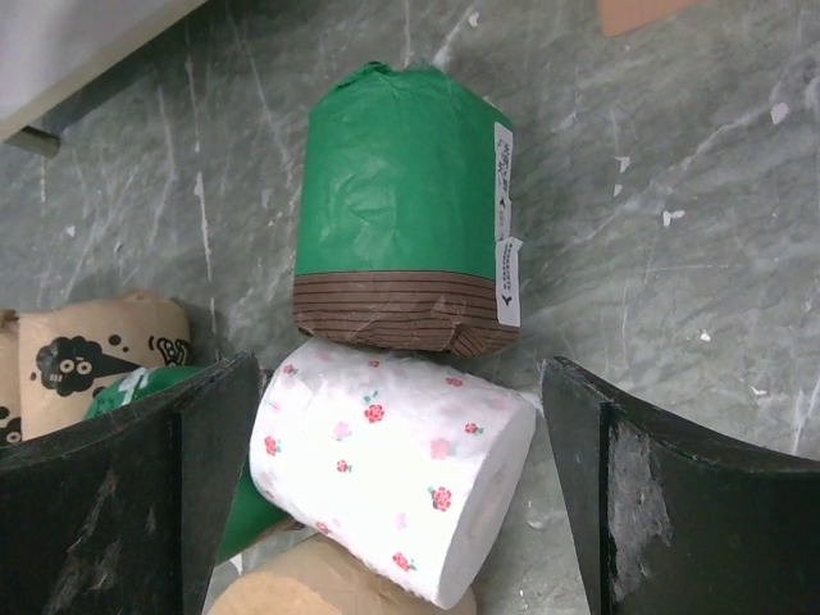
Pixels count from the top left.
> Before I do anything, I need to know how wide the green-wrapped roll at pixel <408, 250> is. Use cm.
Just about 10.8 centimeters.
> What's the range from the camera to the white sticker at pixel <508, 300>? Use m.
I'd estimate 0.256 meters.
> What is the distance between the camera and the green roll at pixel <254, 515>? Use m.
0.273 meters from the camera.
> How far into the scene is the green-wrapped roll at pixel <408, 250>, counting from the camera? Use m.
I'd estimate 0.230 meters.
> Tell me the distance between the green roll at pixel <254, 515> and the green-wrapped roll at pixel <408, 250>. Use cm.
I get 16.9 centimeters.
